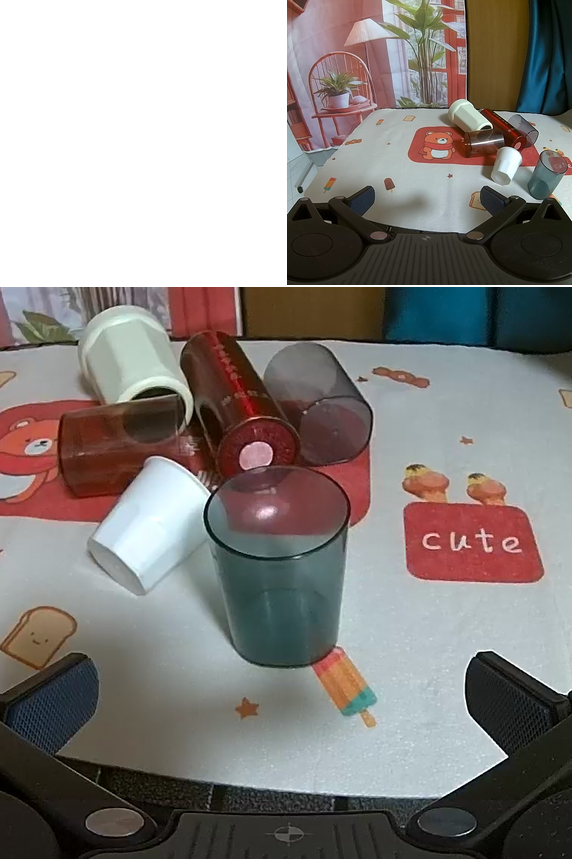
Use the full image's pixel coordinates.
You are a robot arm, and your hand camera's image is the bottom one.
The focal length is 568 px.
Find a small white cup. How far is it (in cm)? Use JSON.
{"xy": [150, 525], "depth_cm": 32.1}
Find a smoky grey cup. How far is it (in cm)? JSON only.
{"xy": [316, 403], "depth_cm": 40.0}
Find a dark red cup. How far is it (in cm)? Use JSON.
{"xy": [237, 410], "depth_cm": 39.3}
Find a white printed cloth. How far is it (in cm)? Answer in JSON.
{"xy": [536, 464], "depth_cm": 43.3}
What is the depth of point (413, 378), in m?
0.55
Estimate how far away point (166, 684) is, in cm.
29.4
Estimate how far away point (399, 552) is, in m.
0.36
